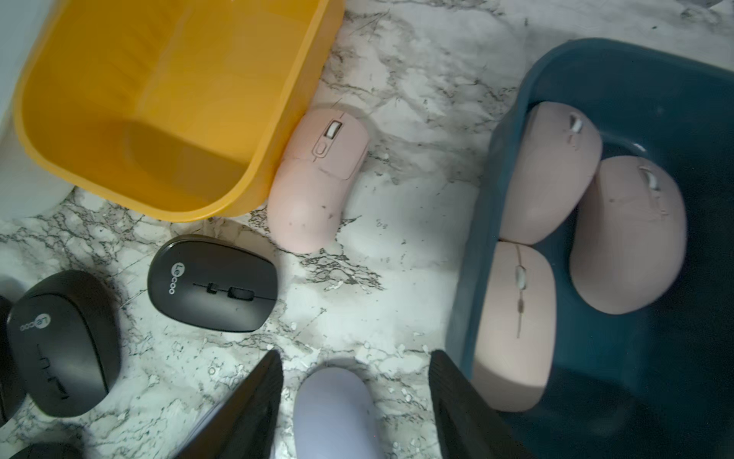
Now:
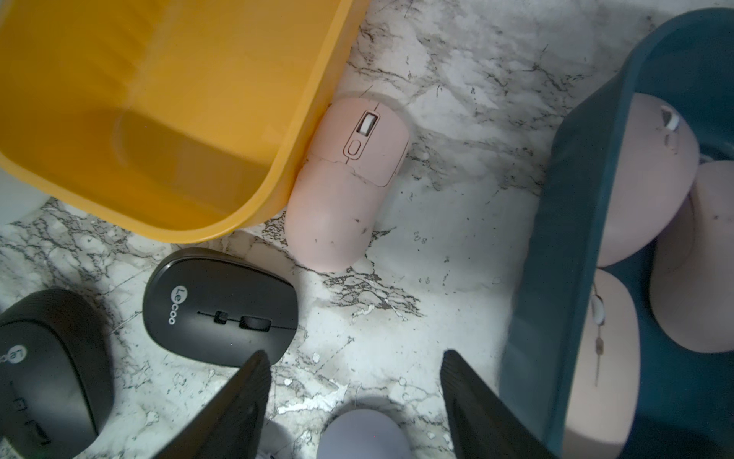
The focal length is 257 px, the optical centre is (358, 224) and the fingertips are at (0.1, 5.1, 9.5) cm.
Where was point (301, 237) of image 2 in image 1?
[280, 224]
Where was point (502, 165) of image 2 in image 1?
[449, 162]
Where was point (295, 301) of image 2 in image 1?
[276, 277]
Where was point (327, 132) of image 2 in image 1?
[300, 136]
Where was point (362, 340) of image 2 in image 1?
[333, 310]
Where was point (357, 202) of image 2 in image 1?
[324, 192]
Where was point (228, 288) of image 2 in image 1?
[219, 265]
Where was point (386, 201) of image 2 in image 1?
[351, 193]
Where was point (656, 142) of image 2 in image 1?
[561, 141]
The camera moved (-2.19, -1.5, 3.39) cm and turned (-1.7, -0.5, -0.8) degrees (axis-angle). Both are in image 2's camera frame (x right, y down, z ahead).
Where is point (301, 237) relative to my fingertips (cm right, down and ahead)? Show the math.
Match in image 1: (280, 224)
Lens distortion: small
With the camera's turn undone = (280, 224) rotated by (1.7, 0.5, 0.8) degrees = (282, 215)
Disparity in y = 215 - 237 = -22 px
Pixels from centre = 215 - 224 = -9 px
Depth = (focal length * move down - pixels from centre * move ahead) / disparity = (257 * (-1.5) - (-9) * 3.39) / (-22) = (-385.5 - (-30.51)) / (-22) = -354.99 / (-22) = 16.1 cm
Right of the camera = (x - centre x) * depth / focal length = (301 - 358) * 16.1 / 257 = -3.6 cm
Down from the camera = (y - centre y) * depth / focal length = (237 - 224) * 16.1 / 257 = 0.8 cm
From the fingertips = (right, down, depth) - fingertips = (-3.6, 0.8, 16.1) - (0.1, 5.1, 9.5) = (-3.7, -4.3, 6.6) cm
Between the fingers? no
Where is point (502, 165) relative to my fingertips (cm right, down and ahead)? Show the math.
Match in image 1: (449, 162)
Lens distortion: small
With the camera's turn undone = (449, 162) rotated by (1.7, 0.5, 0.8) degrees = (453, 155)
Disparity in x = 453 - 502 = -49 px
Pixels from centre = 453 - 358 = 95 px
Depth = (focal length * move right - pixels from centre * move ahead) / disparity = (257 * (-2.19) - 95 * 3.39) / (-49) = (-562.83 - 322.05) / (-49) = -884.88 / (-49) = 18.1 cm
Right of the camera ~ 10.1 cm
Down from the camera ~ -3.9 cm
From the fingertips = (right, down, depth) - fingertips = (10.1, -3.9, 18.1) - (0.1, 5.1, 9.5) = (10.0, -9.0, 8.6) cm
Between the fingers? no
